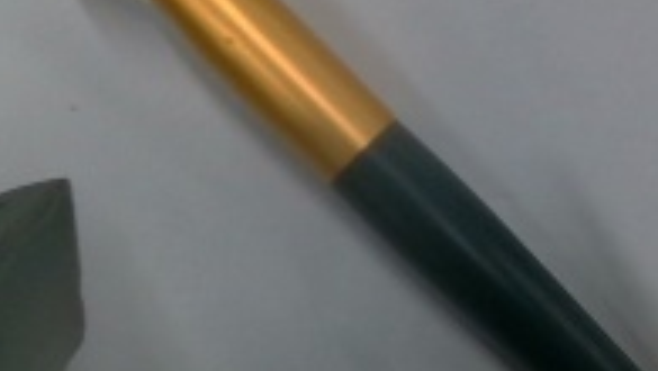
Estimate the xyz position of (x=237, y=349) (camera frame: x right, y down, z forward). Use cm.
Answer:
(-1.7, 3.1, 13.9)

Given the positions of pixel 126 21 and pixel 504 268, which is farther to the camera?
pixel 126 21

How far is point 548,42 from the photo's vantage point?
135mm

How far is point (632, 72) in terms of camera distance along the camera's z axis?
0.133m

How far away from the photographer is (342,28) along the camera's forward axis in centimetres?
13.9

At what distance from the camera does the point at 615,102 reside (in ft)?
0.436

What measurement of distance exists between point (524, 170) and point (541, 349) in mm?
32

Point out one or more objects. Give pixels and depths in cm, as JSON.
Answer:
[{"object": "brush", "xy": [355, 136], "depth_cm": 12.3}]

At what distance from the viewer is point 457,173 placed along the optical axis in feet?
0.446

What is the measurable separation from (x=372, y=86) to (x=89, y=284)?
6.7 centimetres

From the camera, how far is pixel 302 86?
124mm

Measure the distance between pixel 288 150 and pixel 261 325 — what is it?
3.3 cm

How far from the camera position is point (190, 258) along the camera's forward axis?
141 mm

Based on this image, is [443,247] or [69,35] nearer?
[443,247]

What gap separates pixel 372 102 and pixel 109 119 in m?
0.054

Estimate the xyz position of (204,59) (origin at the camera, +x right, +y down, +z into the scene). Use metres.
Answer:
(-0.022, -0.022, 0.129)

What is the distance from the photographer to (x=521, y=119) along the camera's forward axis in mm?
135
